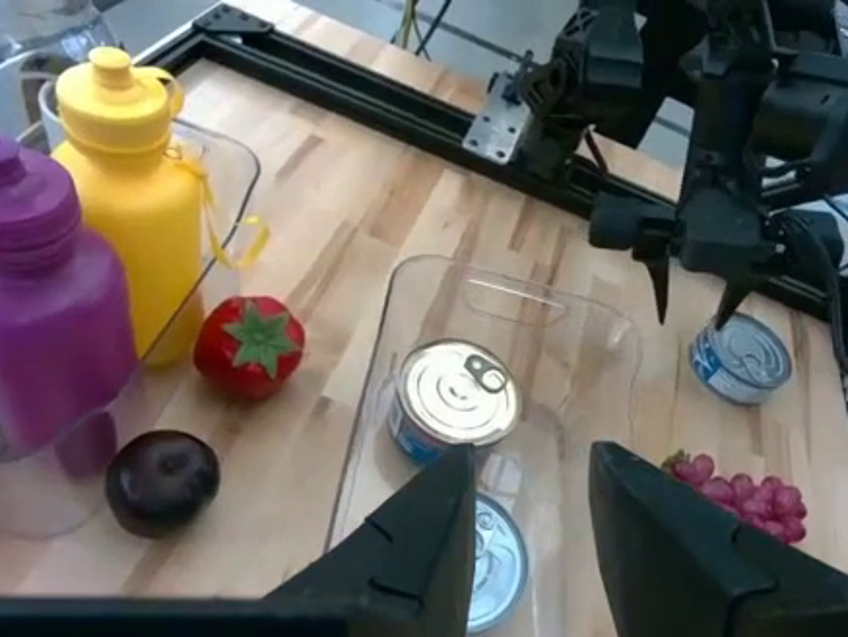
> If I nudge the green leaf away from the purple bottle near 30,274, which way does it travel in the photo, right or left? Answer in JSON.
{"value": "right"}
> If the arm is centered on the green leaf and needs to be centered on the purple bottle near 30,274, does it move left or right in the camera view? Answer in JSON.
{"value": "left"}
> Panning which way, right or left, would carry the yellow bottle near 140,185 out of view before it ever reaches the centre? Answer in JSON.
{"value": "right"}
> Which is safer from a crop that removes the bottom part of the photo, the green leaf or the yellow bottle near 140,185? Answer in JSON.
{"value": "the yellow bottle"}
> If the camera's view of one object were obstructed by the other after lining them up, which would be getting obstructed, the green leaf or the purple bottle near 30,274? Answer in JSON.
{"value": "the green leaf"}
